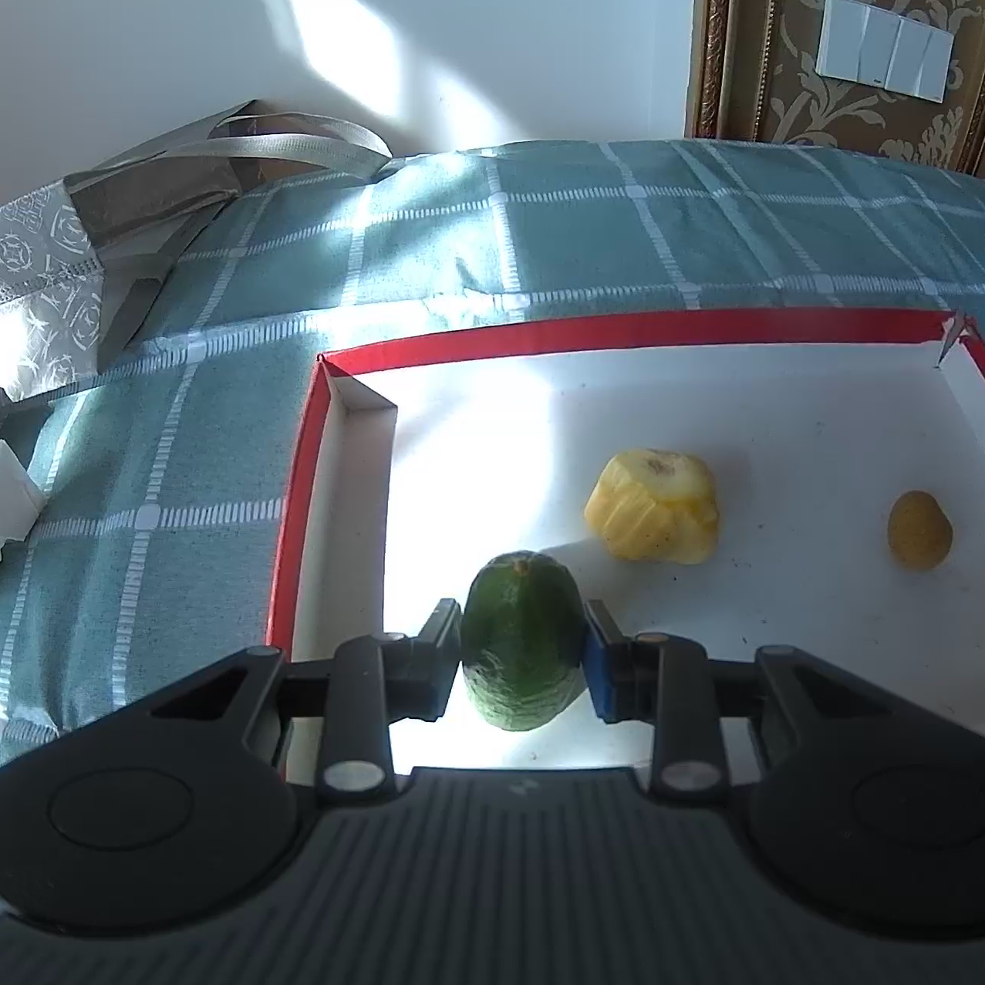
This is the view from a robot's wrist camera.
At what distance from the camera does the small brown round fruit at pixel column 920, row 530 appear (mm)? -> Approximately 177 millimetres.
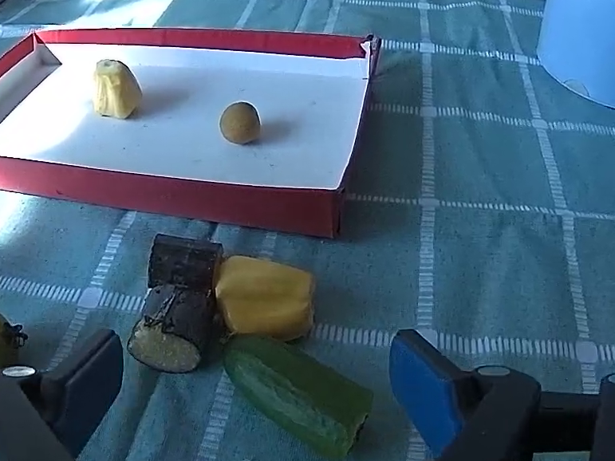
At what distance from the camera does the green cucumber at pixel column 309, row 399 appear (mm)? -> Approximately 235 millimetres.
